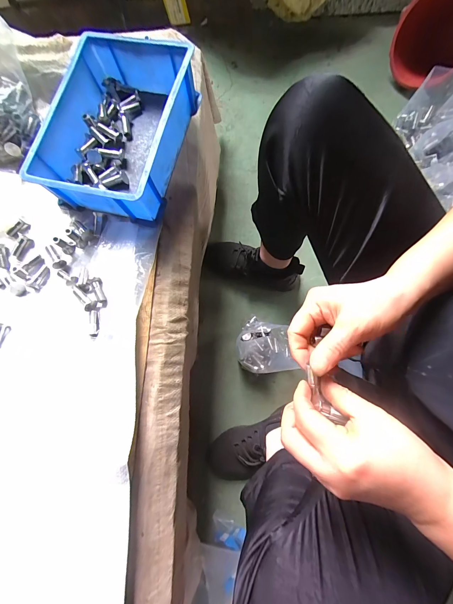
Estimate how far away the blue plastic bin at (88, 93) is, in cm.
37.9
